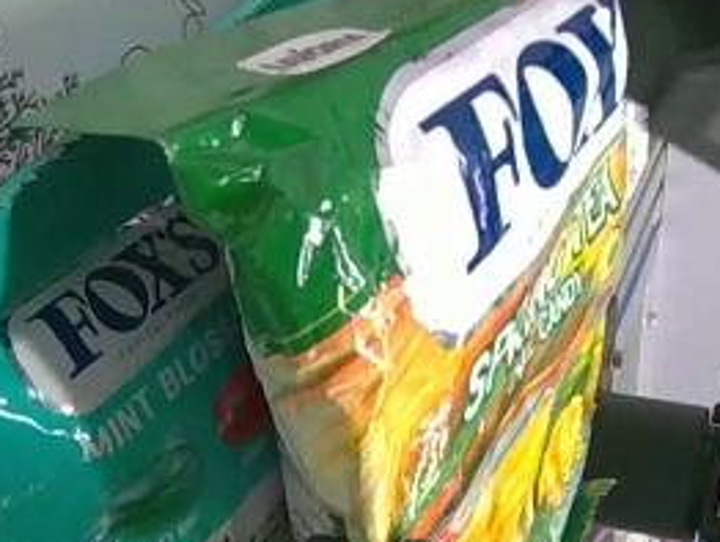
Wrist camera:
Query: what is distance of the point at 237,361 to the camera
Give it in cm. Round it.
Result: About 15 cm.
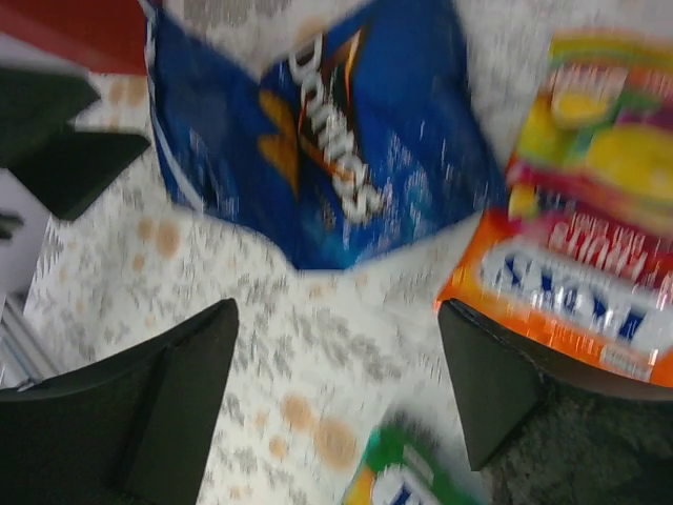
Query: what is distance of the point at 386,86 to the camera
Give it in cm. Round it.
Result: About 25 cm.
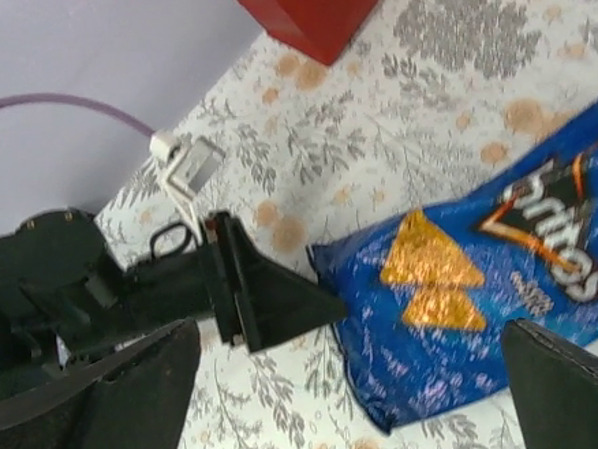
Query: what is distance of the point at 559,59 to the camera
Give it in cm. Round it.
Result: About 43 cm.
